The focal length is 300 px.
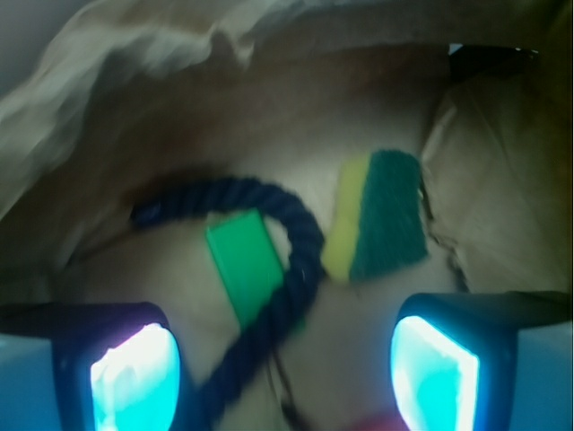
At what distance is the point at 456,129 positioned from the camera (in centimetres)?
14.6

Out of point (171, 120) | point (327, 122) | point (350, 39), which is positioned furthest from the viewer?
point (327, 122)

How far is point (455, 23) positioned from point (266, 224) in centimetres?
11.2

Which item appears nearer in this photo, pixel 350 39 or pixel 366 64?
pixel 350 39

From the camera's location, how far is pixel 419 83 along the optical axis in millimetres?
151

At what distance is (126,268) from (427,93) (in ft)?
0.62

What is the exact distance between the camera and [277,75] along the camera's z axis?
13.1cm

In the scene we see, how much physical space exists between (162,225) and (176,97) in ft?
0.24

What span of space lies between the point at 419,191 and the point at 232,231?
0.09 meters

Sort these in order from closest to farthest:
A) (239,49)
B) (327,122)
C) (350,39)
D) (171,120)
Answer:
(239,49) < (350,39) < (171,120) < (327,122)

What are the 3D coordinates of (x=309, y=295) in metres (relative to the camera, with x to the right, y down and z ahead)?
(0.017, 0.034, 0.133)

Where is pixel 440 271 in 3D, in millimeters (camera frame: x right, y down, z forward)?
(86, 27, 148)

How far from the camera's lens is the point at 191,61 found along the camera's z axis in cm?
6.7

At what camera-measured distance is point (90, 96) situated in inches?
2.44

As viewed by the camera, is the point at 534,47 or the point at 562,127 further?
the point at 562,127

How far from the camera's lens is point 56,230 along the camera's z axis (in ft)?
0.42

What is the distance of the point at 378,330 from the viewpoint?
0.493ft

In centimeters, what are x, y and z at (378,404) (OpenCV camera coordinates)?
(5.4, 9.5, 14.6)

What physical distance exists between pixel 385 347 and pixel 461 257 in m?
0.06

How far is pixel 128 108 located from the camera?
104mm

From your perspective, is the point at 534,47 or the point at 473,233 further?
the point at 473,233

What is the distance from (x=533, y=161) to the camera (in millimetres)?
139

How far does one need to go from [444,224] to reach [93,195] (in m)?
0.17
